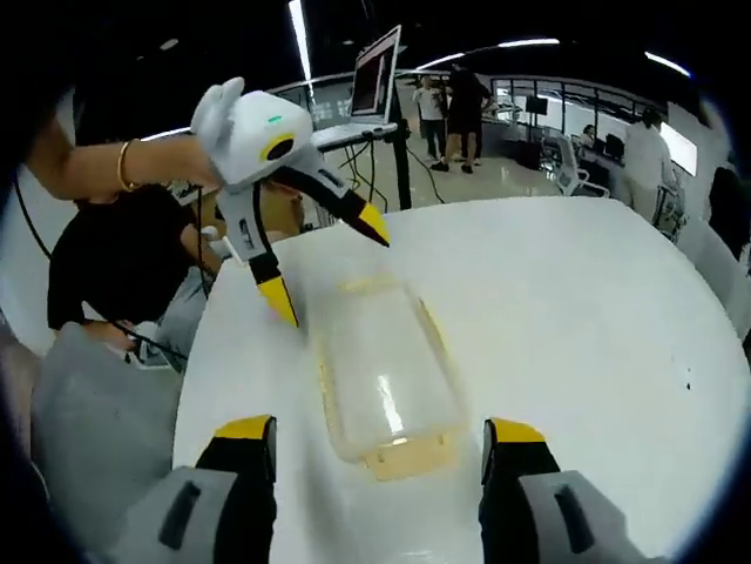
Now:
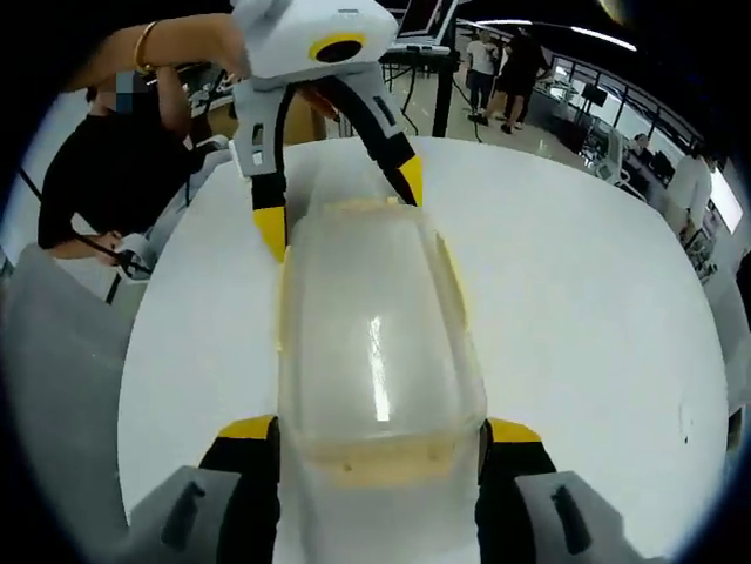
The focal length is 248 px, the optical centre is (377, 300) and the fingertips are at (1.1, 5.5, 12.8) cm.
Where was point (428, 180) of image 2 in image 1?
[403, 250]
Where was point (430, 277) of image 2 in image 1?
[420, 329]
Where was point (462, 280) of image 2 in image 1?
[444, 328]
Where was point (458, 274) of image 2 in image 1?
[437, 323]
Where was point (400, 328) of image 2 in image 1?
[404, 373]
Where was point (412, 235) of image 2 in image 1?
[402, 300]
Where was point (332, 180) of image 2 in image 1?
[325, 274]
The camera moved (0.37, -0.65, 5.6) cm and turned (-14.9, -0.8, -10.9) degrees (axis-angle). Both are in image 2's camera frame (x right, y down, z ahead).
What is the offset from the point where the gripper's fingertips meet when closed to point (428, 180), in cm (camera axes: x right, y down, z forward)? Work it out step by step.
Same point in image 1: (403, 250)
Lens distortion: small
Without the rotation = (403, 250) rotated by (14.9, 0.8, 10.9) degrees = (425, 185)
Parallax in y = 185 - 180 = 5 px, too small to triangulate
Estimated depth ~ 23.4 cm
Right of the camera ~ 5.4 cm
Down from the camera ~ -12.6 cm
Offset = (right, down, depth) - fingertips = (5.4, -12.6, 23.4) - (1.1, 5.5, 12.8) = (4.3, -18.1, 10.6) cm
Between the fingers? no
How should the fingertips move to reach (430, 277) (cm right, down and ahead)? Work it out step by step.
Same point in image 1: (420, 329)
Lens distortion: small
Without the rotation = (420, 329) rotated by (14.9, 0.8, 10.9) degrees = (423, 273)
Parallax in x = 423 - 430 = -7 px, too small to triangulate
Estimated depth ~ 16.7 cm
Right of the camera = (x - centre x) * depth / focal length = (430 - 377) * 16.7 / 248 = 3.6 cm
Down from the camera = (y - centre y) * depth / focal length = (277 - 300) * 16.7 / 248 = -1.5 cm
Offset = (right, down, depth) - fingertips = (3.6, -1.5, 16.7) - (1.1, 5.5, 12.8) = (2.5, -7.0, 3.9) cm
Between the fingers? no
